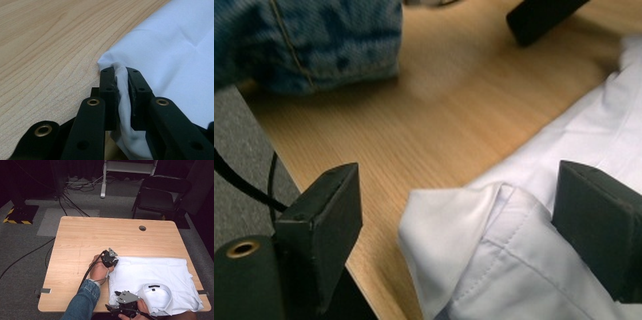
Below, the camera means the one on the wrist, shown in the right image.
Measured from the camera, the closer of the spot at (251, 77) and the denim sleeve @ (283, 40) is the denim sleeve @ (283, 40).
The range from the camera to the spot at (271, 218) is 781 millimetres.
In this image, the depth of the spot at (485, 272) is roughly 89 millimetres.
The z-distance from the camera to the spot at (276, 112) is 153 millimetres.
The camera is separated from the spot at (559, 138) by 132 millimetres.
